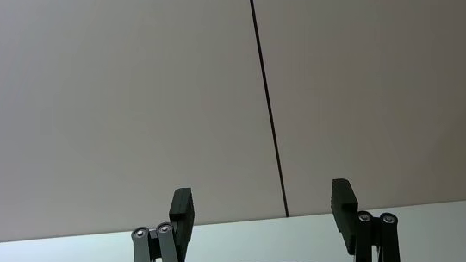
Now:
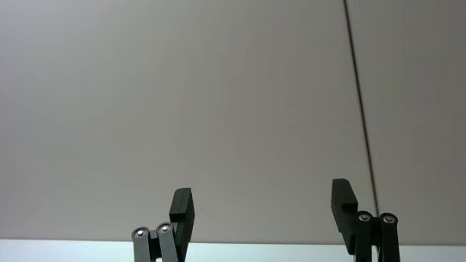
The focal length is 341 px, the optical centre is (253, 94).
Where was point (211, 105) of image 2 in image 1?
[113, 83]
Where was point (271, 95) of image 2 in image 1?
[177, 71]
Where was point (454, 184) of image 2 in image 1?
[351, 155]
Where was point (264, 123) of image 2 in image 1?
[171, 101]
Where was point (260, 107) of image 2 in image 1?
[166, 84]
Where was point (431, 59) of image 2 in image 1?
[329, 35]
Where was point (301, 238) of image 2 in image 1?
[212, 217]
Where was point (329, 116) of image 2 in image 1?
[236, 93]
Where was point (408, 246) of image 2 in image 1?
[312, 216]
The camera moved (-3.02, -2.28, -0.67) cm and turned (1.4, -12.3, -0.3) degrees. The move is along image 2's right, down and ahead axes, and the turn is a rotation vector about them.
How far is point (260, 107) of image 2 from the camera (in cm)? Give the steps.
Match in image 1: (166, 84)
Lens distortion: small
With the camera's turn undone = (166, 84) rotated by (-1.4, 12.3, 0.3) degrees = (241, 92)
Shift in x = 241 − 260 = -19 px
Pixels from centre = 241 − 253 = -12 px
Depth = (focal length × move right − pixels from centre × move ahead) ÷ shift = (341 × (-3.02) − (-12) × (-0.67)) ÷ (-19) = (-1029.82 − 8.04) ÷ (-19) = -1037.86 ÷ (-19) = 54.6 cm
